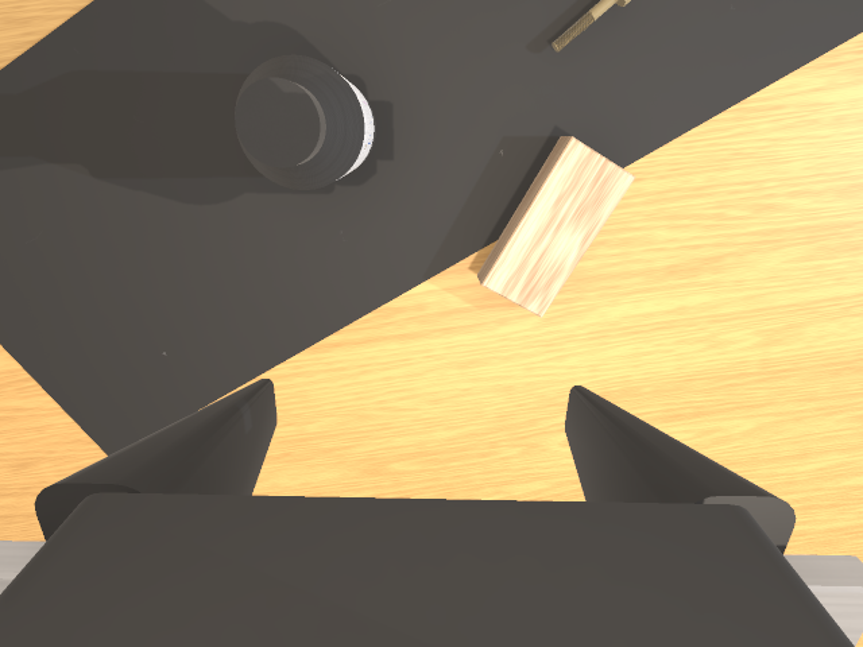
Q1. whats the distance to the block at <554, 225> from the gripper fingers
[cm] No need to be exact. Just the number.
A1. 20

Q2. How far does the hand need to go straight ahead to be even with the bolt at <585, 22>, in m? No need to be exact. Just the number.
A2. 0.20

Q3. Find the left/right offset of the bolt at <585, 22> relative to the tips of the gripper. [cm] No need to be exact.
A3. right 8

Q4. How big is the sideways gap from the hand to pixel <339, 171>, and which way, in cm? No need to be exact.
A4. left 4

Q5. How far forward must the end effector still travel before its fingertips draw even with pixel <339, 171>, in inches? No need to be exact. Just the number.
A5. 5

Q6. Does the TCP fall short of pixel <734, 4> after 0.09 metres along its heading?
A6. yep

